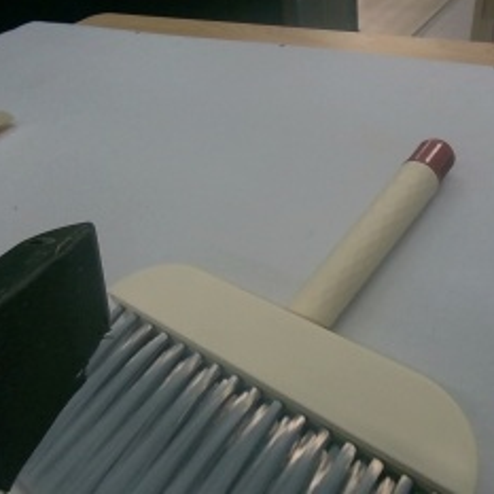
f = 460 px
[request] Quick one: depth of the brush handle at <325, 297> in centimeters? Reply in plain English.
[reply] Approximately 20.0 centimetres.
[request] What would you say the width of the brush handle at <325, 297> is in centimeters? Reply in plain English.
[reply] Just about 2.1 centimetres.
[request] So how far is the hand brush at <234, 401> from the brush handle at <325, 297> in centimeters? Reply in plain English.
[reply] About 5.7 centimetres, straight-line.
